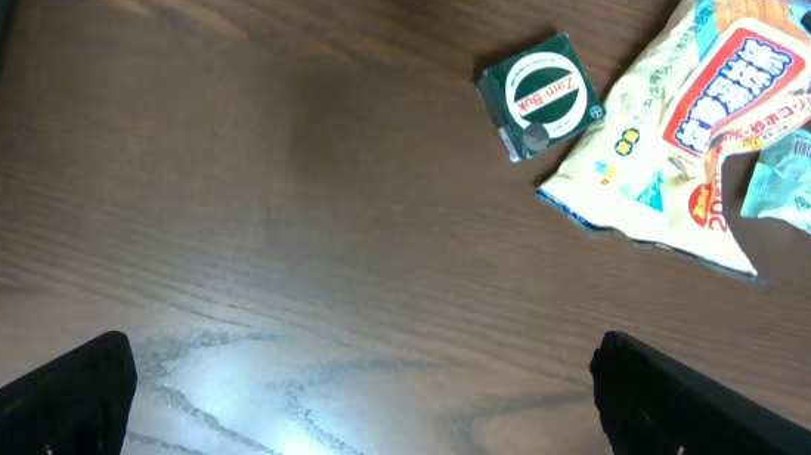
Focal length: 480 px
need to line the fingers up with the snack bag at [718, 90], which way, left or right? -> right
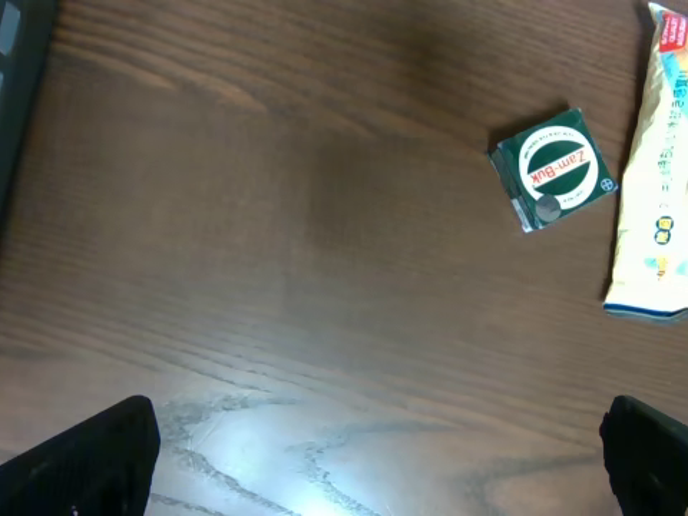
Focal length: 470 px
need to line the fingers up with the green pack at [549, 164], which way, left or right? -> right
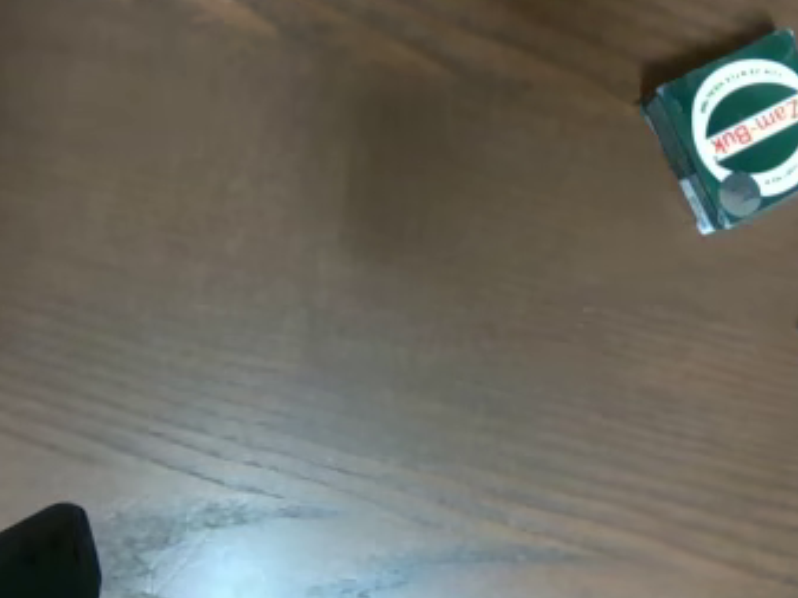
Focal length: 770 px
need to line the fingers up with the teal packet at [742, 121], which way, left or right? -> right
